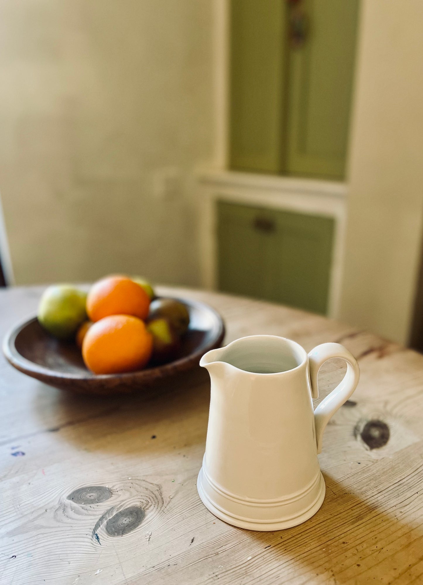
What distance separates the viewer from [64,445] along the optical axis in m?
0.60

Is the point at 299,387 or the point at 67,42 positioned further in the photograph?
the point at 67,42

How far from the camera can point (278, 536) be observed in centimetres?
45

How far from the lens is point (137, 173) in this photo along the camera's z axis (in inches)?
80.0

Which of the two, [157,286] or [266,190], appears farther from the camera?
[266,190]

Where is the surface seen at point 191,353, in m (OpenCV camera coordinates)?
(-0.03, 0.10, 0.74)

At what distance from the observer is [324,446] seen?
58 centimetres

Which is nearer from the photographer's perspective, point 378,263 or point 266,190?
point 378,263

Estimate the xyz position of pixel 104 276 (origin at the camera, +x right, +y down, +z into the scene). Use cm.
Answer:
(-50, -8, 208)

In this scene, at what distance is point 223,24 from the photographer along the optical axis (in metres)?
2.07

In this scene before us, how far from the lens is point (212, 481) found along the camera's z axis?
0.48 metres

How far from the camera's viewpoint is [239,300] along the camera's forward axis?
1.04 m

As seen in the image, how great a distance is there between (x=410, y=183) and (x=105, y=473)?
131cm

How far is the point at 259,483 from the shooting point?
440mm

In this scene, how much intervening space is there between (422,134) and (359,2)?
56 cm

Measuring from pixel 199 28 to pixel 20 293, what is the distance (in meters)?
1.63

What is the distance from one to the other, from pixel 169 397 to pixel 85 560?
0.95 ft

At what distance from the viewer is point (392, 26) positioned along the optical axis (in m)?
1.37

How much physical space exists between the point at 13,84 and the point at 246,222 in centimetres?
110

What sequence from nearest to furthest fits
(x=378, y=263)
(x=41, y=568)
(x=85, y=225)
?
(x=41, y=568)
(x=378, y=263)
(x=85, y=225)

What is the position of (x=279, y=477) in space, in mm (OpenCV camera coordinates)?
(67, 183, 440)

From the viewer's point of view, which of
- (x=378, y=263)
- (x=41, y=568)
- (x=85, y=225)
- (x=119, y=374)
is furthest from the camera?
(x=85, y=225)

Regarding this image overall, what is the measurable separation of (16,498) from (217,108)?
209 cm
